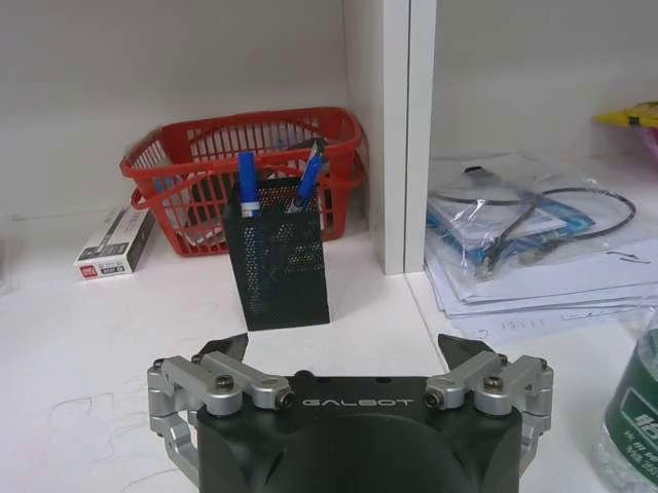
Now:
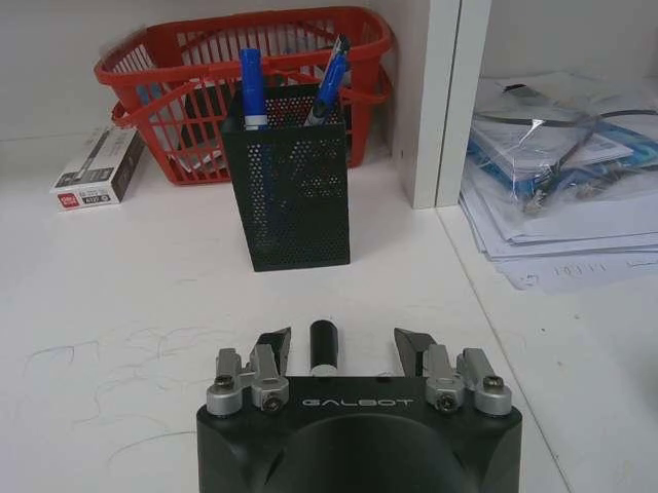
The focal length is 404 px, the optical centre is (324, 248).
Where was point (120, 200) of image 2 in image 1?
[133, 270]
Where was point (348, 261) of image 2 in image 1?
[328, 320]
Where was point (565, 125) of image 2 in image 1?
[508, 204]
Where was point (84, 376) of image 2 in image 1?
[100, 422]
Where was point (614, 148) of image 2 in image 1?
[550, 221]
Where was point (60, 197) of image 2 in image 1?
[81, 269]
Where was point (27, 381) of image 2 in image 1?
[50, 428]
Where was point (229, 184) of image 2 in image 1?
[227, 256]
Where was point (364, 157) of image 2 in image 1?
[344, 231]
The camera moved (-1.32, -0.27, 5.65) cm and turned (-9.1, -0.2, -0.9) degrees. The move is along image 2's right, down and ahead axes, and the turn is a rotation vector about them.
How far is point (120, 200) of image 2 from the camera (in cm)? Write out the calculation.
Match in image 1: (133, 270)
Lens distortion: small
With the camera's turn undone = (133, 270) rotated by (9.1, 0.2, 0.9) degrees = (134, 203)
Shift in x = 134 − 120 = 14 px
Pixels from centre = 134 − 324 = -190 px
Depth = (focal length × move right − pixels from centre × move ahead) / shift = (404 × (-1.32) − (-190) × 5.65) / 14 = (-533.28 − (-1073.5)) / 14 = 540.22 / 14 = 38.6 cm
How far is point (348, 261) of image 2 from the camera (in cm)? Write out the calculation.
Match in image 1: (328, 320)
Lens distortion: small
With the camera's turn undone = (328, 320) rotated by (9.1, 0.2, 0.9) degrees = (329, 255)
Shift in x = 329 − 348 = -19 px
Pixels from centre = 329 − 324 = 5 px
Depth = (focal length × move right − pixels from centre × move ahead) / shift = (404 × (-1.32) − 5 × 5.65) / (-19) = (-533.28 − 28.25) / (-19) = -561.53 / (-19) = 29.6 cm
